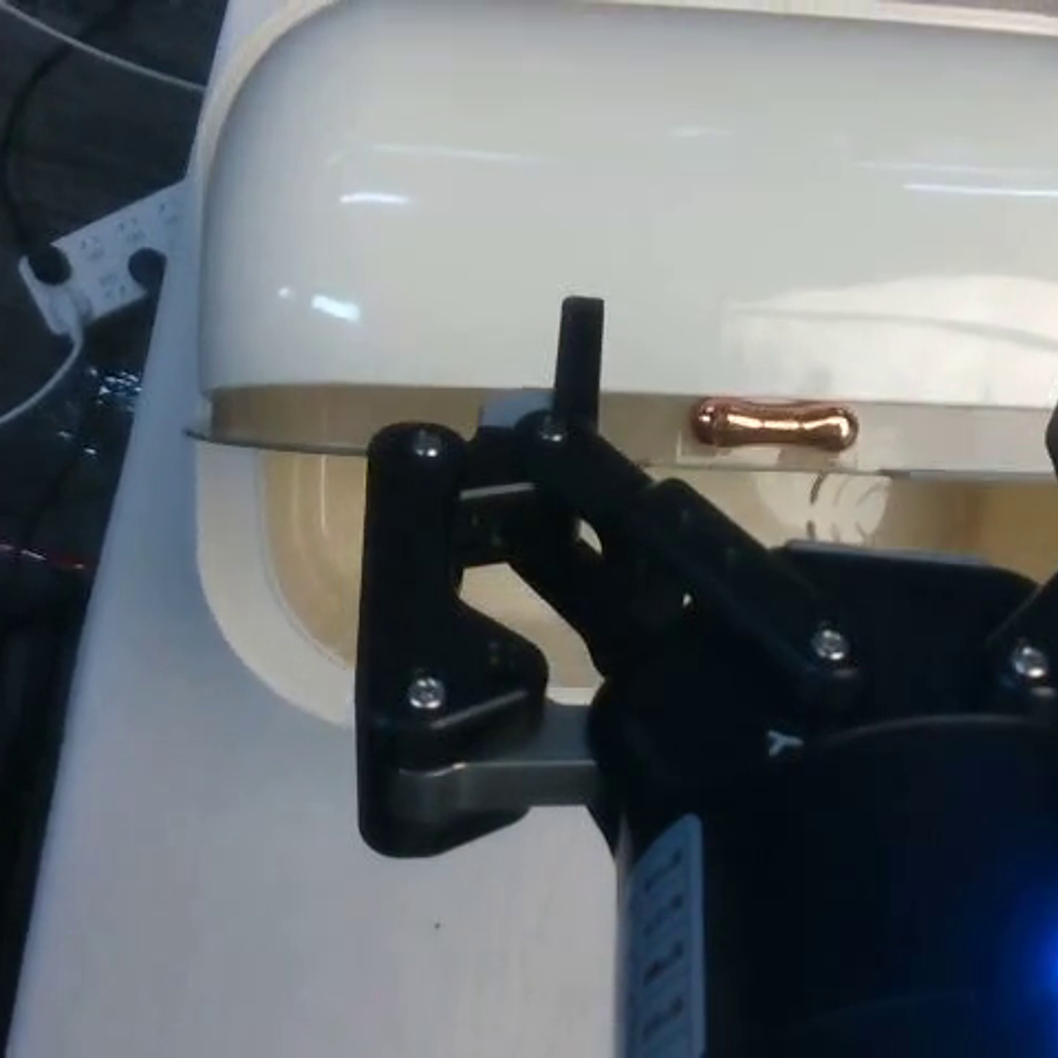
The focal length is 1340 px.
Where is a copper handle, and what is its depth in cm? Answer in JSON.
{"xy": [724, 419], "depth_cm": 34.6}
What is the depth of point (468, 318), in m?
0.339
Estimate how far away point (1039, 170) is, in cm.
36.3
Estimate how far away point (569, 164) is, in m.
0.347
